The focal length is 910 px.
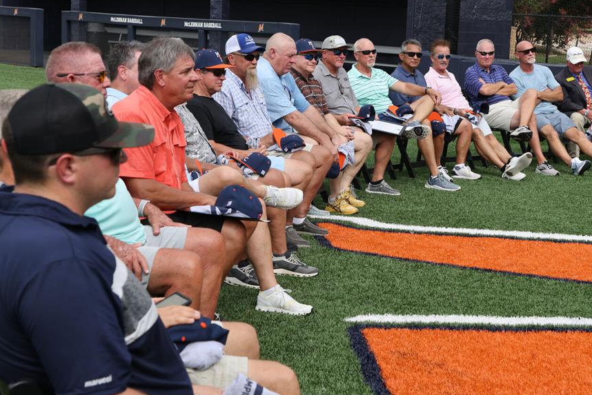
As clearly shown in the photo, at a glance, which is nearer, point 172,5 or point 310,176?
point 310,176

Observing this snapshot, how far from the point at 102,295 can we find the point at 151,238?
2.29 meters

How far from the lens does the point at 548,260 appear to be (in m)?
6.36

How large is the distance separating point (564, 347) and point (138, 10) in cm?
2095

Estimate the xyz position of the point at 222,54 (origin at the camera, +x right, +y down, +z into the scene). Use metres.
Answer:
(-1.28, -2.51, 15.91)

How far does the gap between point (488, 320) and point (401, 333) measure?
573mm

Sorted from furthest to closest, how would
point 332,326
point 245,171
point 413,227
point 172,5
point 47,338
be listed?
point 172,5 → point 413,227 → point 245,171 → point 332,326 → point 47,338

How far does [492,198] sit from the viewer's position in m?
8.63

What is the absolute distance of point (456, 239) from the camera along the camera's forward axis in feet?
22.6

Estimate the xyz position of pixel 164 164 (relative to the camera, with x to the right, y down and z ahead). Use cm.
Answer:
(-66, -17, 459)

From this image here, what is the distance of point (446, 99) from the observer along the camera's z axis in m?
10.0

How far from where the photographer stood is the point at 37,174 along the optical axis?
205cm

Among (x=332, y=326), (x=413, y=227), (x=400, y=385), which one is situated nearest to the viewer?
(x=400, y=385)

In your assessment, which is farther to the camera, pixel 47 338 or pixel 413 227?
pixel 413 227

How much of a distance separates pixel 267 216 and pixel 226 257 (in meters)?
1.26

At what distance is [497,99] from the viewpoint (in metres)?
10.4

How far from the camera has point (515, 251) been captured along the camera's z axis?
6600mm

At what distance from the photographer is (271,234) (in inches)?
231

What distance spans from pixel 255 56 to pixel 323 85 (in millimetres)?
1989

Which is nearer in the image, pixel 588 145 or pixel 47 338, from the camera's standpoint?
pixel 47 338

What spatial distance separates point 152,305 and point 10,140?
0.50 m

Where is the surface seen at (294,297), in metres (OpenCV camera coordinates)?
(-0.01, 0.58, 5.34)

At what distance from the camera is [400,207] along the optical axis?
8.04 metres
